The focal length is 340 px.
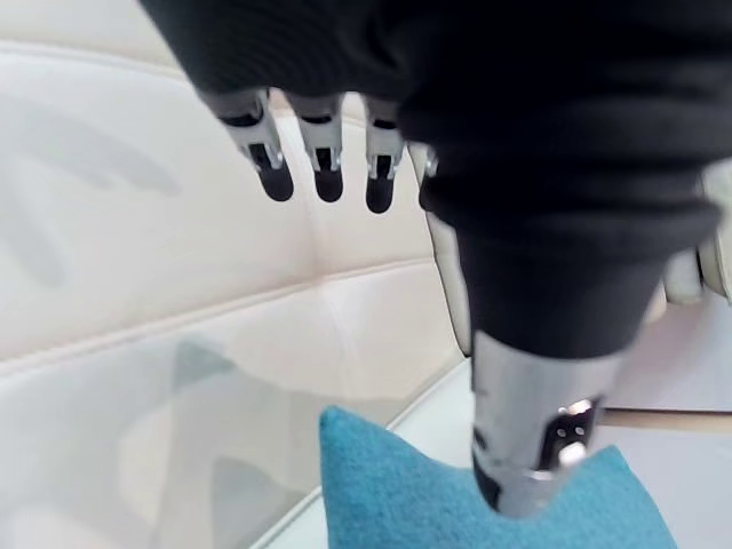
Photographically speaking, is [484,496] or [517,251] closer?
[517,251]

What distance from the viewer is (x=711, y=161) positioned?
0.147 feet

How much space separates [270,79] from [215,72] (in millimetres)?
13

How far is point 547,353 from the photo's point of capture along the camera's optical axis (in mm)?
62

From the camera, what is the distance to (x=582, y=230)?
0.050 m

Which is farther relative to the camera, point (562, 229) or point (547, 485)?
point (547, 485)

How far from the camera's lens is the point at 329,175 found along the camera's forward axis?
0.174 meters

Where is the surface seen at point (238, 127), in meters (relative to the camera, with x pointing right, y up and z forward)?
(-0.047, 0.055, 0.120)

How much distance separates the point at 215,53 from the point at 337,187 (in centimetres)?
12.3

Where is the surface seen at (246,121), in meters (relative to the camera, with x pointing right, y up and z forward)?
(-0.043, 0.055, 0.116)

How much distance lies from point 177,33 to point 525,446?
10.6cm

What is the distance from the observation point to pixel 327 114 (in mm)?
117

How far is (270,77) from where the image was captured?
0.229 feet

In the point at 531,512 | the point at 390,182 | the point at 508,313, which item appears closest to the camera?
the point at 508,313

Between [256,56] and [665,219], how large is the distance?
73mm

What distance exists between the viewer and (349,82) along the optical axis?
0.220ft

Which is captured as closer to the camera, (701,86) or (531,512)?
(701,86)

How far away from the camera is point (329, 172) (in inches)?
6.70

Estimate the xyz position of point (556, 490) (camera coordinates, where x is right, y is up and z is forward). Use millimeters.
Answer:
(43, -48, 81)

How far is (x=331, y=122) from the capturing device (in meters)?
0.127

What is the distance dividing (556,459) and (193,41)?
0.111 m

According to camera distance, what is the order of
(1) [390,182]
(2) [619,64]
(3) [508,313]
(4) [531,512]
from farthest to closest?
(1) [390,182], (4) [531,512], (3) [508,313], (2) [619,64]
